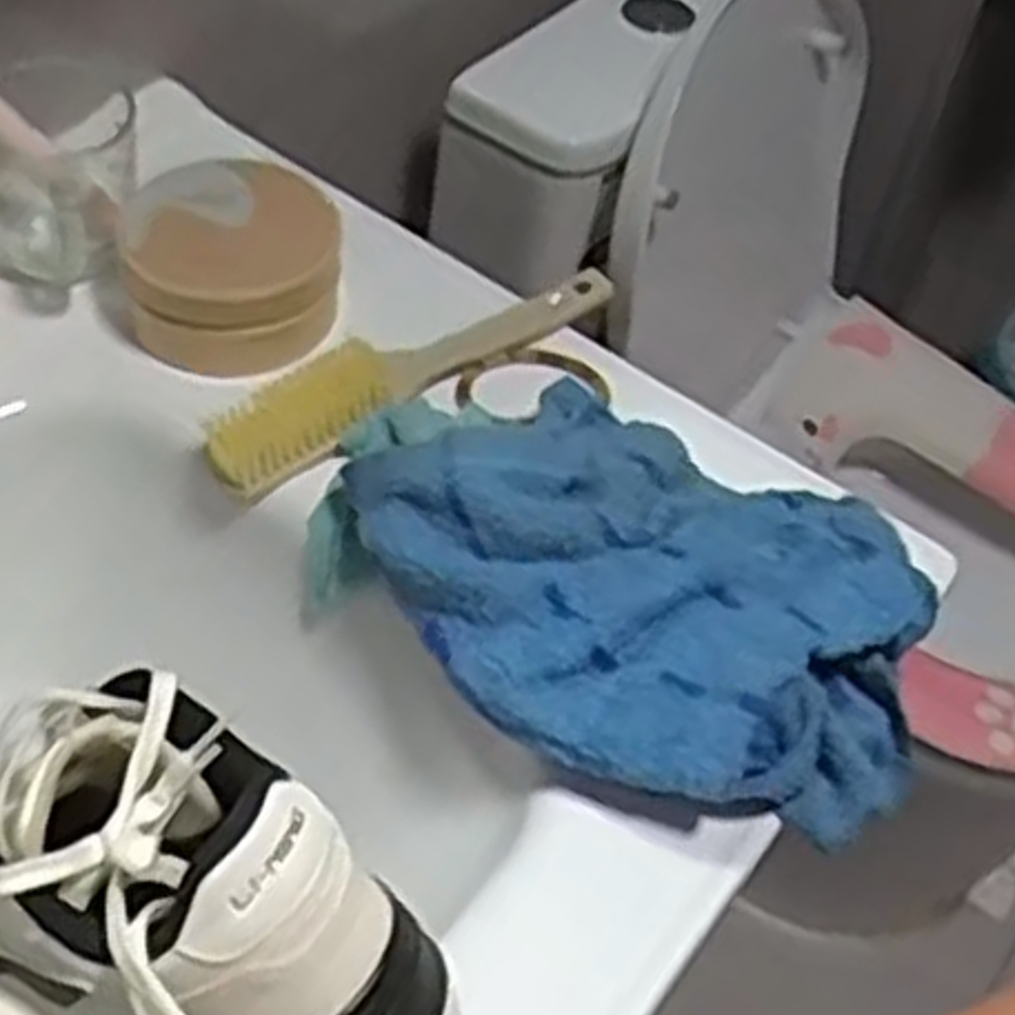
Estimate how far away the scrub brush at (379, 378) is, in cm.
71.1
